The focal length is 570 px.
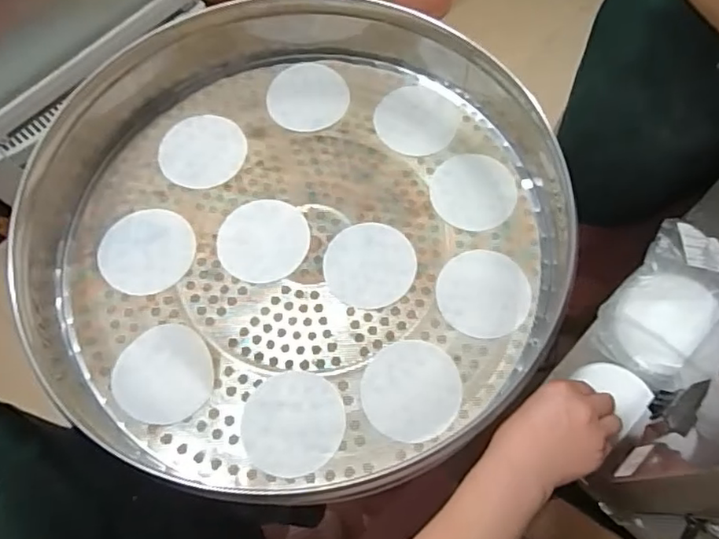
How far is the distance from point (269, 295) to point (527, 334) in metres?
0.27

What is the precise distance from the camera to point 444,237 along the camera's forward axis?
0.61 metres

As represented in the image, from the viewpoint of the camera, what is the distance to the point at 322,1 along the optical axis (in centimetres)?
64.3

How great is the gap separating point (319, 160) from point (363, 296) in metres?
0.17

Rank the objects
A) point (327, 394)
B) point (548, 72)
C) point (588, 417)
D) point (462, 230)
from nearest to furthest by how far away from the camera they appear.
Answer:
point (588, 417) → point (327, 394) → point (462, 230) → point (548, 72)

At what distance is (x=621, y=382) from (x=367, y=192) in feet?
1.08

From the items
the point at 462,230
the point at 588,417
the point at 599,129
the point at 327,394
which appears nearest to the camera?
the point at 588,417

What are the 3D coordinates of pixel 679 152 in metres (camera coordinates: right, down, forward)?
(0.389, -0.143, 0.662)

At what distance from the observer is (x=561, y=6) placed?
1628mm

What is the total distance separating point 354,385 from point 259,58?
41.8cm

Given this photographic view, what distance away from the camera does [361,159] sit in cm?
64.8

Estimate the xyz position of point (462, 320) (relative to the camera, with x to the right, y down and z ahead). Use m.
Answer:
(0.104, 0.052, 0.568)

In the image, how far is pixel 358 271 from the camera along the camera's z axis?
599mm

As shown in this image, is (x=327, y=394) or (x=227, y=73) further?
(x=227, y=73)

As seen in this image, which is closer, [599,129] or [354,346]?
[354,346]

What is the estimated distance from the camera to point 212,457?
21.17 inches

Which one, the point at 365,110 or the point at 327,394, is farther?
the point at 365,110

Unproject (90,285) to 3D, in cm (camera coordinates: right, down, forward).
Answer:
(-27.1, 1.6, 60.5)

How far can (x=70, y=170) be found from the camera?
65.2cm

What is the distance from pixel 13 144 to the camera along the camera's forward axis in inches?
52.22

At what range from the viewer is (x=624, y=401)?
52.2 cm

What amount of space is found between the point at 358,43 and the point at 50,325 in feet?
1.52

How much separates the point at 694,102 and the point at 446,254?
1.058 ft
